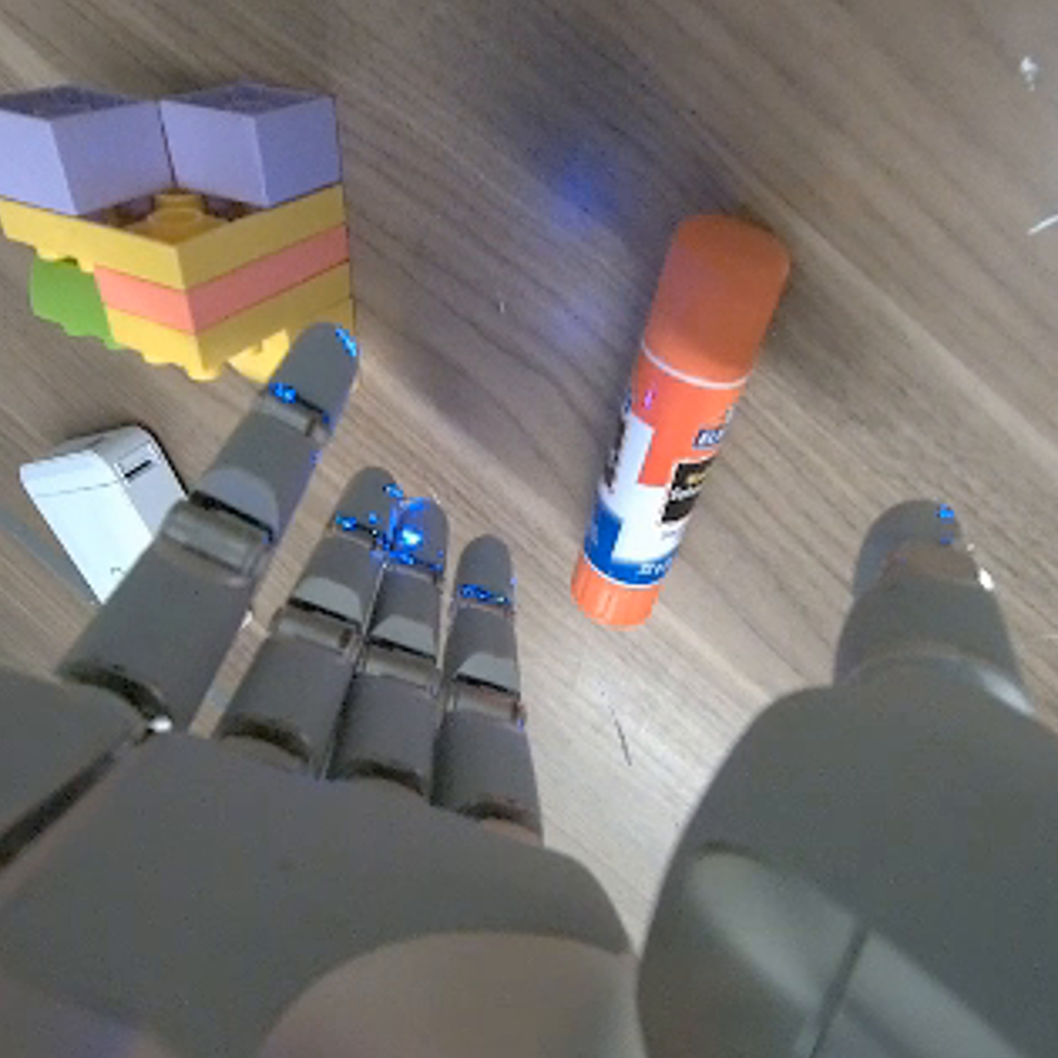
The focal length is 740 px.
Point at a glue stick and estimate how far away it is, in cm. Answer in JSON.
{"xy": [676, 424], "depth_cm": 18.1}
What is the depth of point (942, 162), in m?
0.150
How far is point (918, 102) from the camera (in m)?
0.147
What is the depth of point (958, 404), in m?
0.173
